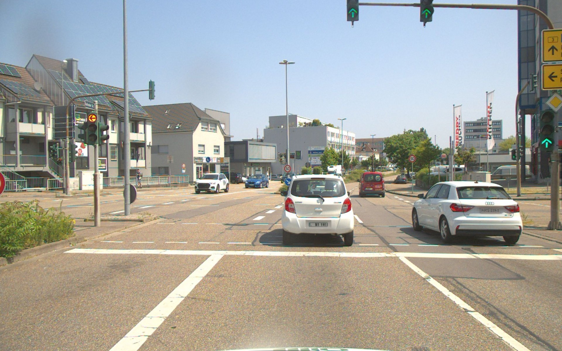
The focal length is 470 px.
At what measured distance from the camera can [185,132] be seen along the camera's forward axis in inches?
2826

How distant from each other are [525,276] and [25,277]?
25.2 ft

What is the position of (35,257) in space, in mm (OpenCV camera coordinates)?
(-4677, 1519, 8831)

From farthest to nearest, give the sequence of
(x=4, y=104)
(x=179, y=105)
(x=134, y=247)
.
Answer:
(x=179, y=105)
(x=4, y=104)
(x=134, y=247)

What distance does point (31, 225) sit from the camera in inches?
347

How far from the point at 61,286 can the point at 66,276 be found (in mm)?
708

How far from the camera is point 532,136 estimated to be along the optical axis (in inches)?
2102

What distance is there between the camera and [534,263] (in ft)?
27.8

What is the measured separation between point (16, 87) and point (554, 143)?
4932 cm

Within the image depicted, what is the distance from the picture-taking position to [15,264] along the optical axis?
27.0 ft

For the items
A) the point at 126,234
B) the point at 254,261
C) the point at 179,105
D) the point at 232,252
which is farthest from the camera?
the point at 179,105

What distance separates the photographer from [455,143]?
41826 millimetres

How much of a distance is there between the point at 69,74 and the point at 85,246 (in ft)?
150

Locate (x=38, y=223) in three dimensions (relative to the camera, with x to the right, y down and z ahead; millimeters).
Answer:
(-5144, 1006, 9854)

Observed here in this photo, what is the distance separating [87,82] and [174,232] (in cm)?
4525

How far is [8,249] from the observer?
8.37m

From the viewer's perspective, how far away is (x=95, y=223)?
13.5 meters

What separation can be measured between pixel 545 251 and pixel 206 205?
16457mm

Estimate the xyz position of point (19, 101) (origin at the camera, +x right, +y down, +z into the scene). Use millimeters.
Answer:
(-23719, -6005, 42121)

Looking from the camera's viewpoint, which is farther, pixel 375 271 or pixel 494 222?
pixel 494 222

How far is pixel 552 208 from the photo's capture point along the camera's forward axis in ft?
69.4

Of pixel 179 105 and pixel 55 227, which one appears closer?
pixel 55 227

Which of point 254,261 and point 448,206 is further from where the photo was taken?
point 448,206
